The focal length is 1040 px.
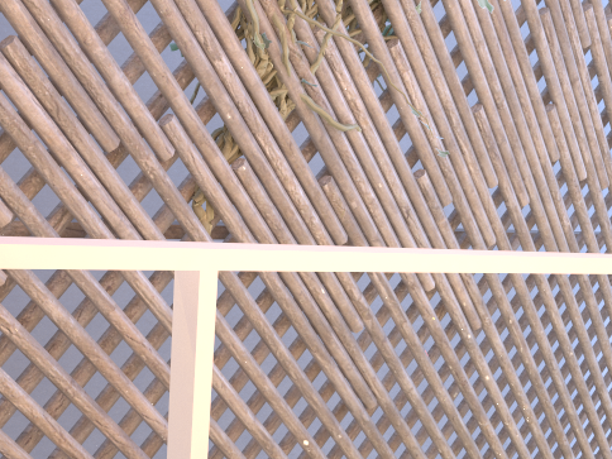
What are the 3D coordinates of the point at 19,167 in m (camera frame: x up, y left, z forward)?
(0.16, 0.86, 3.41)

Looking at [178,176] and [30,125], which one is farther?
[178,176]

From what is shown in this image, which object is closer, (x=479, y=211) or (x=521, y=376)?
(x=479, y=211)

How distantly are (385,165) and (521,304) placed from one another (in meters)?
0.73

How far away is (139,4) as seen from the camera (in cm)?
205

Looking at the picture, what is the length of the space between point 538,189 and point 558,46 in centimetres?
34

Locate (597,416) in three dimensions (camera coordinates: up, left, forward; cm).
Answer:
(-59, -95, 333)

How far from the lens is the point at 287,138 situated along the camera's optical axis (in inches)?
88.3

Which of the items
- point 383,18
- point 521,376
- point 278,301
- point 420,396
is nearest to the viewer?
point 278,301

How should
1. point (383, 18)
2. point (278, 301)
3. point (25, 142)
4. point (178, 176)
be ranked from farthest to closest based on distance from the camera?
1. point (178, 176)
2. point (383, 18)
3. point (278, 301)
4. point (25, 142)

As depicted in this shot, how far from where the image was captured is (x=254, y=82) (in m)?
2.17

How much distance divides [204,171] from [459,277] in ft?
2.83

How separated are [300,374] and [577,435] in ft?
4.36

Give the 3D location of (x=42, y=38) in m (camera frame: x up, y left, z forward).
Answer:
(0.28, 0.41, 1.86)

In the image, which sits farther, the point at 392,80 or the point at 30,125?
the point at 392,80

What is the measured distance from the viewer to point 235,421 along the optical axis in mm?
2334

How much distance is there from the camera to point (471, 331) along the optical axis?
2.78 meters

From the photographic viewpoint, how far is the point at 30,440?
197 centimetres

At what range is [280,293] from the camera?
2.28 m

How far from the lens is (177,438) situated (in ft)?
1.33

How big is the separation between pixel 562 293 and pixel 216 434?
1.31 m

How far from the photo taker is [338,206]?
237 cm

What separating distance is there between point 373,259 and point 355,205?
197 cm
